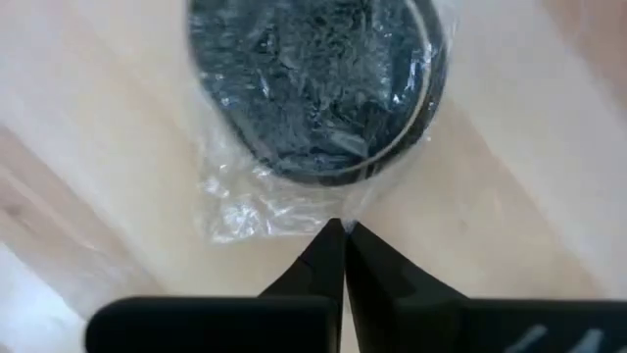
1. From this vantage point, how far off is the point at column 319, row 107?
11.4 cm
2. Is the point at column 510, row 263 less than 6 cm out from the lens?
No
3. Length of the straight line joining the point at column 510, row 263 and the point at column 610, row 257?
3.9 cm
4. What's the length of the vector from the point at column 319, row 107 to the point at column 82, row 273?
12.3 cm
